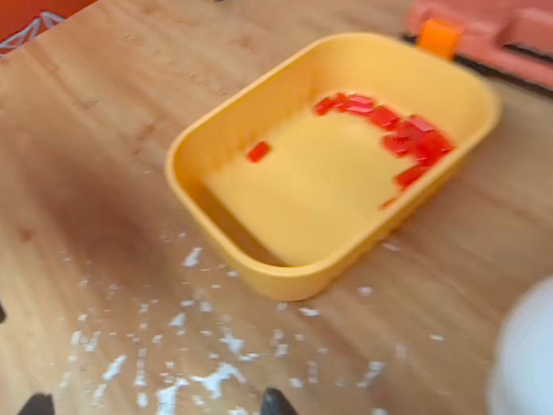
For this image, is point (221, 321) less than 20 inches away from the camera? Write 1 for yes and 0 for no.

1

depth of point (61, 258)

368 millimetres

